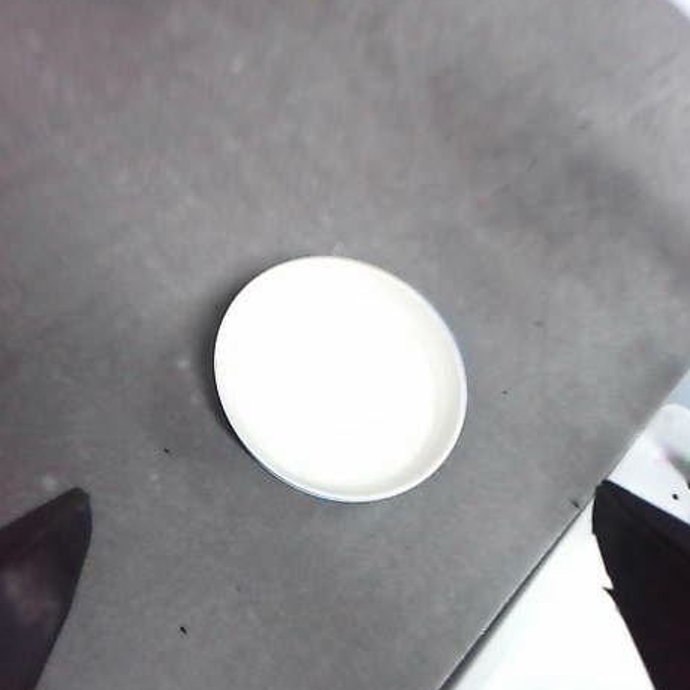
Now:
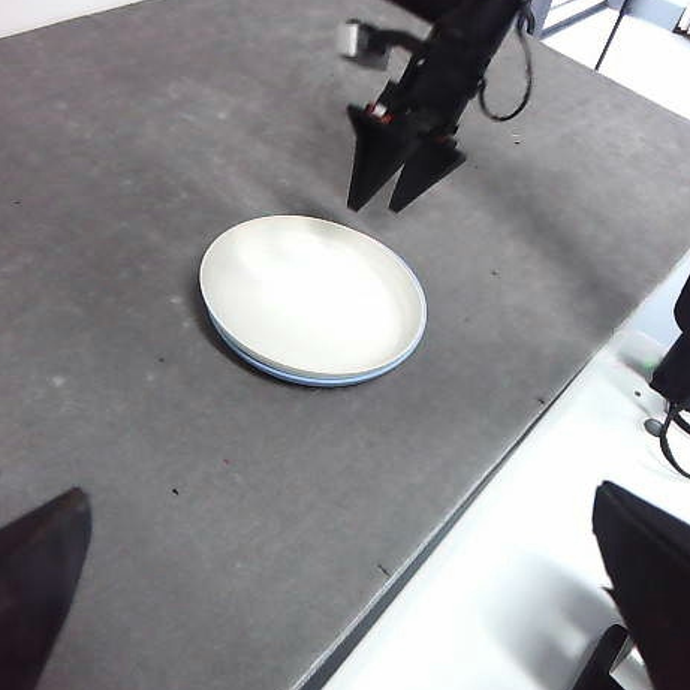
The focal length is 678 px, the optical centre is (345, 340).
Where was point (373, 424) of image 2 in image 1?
[397, 537]
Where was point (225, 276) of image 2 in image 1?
[241, 341]
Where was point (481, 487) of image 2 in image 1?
[503, 614]
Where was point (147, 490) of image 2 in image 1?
[152, 629]
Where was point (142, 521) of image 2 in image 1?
[148, 670]
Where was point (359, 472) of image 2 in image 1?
[379, 600]
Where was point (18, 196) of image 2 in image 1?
out of view
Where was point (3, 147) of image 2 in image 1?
out of view
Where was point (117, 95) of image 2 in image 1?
[105, 29]
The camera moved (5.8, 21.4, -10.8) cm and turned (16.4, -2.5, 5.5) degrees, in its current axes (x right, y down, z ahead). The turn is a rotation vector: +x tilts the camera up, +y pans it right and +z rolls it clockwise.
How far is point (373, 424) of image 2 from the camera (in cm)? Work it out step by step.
In image 1: (397, 537)
Lens distortion: small
Corrected for the turn = (397, 537) rotated by (-16.4, 2.5, -5.5) degrees = (468, 766)
Shift in y = 766 - 424 = 342 px
Pixels from centre = 766 - 340 = 426 px
Depth = (focal length * move down - pixels from centre * move ahead) / shift = (678 * 21.4 - 426 * (-10.8)) / 342 = (14509.2 - (-4600.8)) / 342 = 19110 / 342 = 55.9 cm
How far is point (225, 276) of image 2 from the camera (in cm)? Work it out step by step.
In image 1: (241, 341)
Lens distortion: small
Corrected for the turn = (241, 341) rotated by (-16.4, 2.5, -5.5) degrees = (277, 549)
Shift in y = 549 - 276 = 273 px
Pixels from centre = 549 - 340 = 209 px
Depth = (focal length * move down - pixels from centre * move ahead) / shift = (678 * 21.4 - 209 * (-10.8)) / 273 = (14509.2 - (-2257.2)) / 273 = 16766.4 / 273 = 61.4 cm
